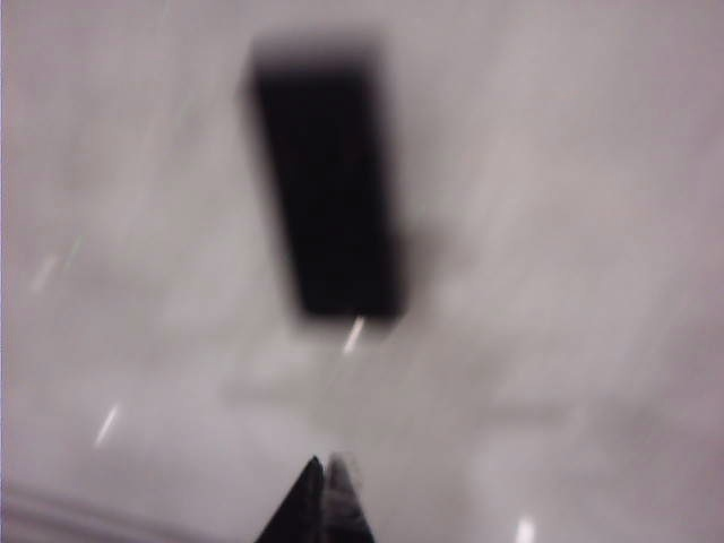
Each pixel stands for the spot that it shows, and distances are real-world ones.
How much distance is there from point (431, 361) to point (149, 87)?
19.8 centimetres

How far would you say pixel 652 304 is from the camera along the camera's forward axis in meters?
0.252

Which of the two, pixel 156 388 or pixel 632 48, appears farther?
pixel 156 388

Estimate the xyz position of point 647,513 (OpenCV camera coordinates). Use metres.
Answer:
(0.157, 0.137, 0.290)

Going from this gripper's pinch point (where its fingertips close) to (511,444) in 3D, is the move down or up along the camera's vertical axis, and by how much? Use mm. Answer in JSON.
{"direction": "down", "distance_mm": 59}

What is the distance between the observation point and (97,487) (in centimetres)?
37.8

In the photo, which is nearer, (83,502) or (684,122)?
(684,122)

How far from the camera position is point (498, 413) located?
279 millimetres

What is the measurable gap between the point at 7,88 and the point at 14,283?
0.347 ft

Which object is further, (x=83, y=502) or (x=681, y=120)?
(x=83, y=502)

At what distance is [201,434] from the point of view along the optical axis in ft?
1.066

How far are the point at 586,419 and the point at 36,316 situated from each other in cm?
31.2

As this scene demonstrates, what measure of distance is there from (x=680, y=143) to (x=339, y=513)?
0.225 meters

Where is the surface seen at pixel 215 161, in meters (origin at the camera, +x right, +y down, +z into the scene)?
(-0.076, -0.054, 0.256)

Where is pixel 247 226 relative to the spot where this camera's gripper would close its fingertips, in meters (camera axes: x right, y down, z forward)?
(-0.053, -0.059, 0.169)

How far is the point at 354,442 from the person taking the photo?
30.4 centimetres

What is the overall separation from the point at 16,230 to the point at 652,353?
341mm

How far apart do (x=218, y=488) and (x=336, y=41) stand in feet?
0.962

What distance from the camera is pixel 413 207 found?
25.5 centimetres

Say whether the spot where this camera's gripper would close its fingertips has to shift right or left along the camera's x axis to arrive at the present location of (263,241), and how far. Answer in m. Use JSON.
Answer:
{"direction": "left", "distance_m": 0.046}

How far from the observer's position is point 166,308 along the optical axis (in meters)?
0.285

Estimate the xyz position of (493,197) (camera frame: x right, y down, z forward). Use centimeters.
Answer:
(6.0, -3.5, 24.8)

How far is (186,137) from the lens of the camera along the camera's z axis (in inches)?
10.02

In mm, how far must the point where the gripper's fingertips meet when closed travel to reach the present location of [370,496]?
255

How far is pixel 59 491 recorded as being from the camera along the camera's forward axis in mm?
387
